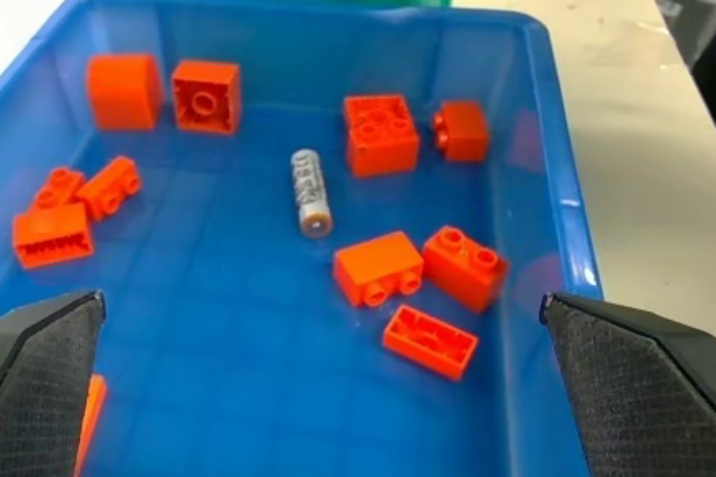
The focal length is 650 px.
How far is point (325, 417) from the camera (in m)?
0.221
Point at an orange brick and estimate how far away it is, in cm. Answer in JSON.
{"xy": [376, 268], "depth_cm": 24.6}
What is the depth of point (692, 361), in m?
0.071
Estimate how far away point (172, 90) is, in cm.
31.7
